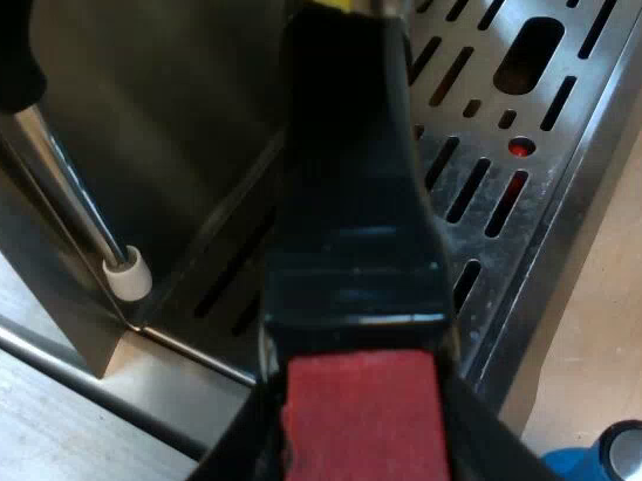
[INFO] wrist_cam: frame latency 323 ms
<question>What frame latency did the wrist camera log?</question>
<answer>The wrist camera logged a frame latency of 323 ms.</answer>
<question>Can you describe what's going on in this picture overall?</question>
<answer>A close-up view looks down at what appears to be an espresso machine, with a slotted metal drip tray and a shiny tube with a pale tip on the left. A glossy black object runs down the middle towards a red pad at the bottom. Part of a blue object with a silvery round end shows in the bottom right corner.</answer>
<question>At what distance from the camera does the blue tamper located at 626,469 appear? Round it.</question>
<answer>approx. 20 cm</answer>
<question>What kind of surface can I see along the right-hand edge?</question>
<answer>It's a light brown surface that looks like a wooden tabletop.</answer>
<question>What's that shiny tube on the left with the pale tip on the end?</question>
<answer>It looks like the steam wand of an espresso machine.</answer>
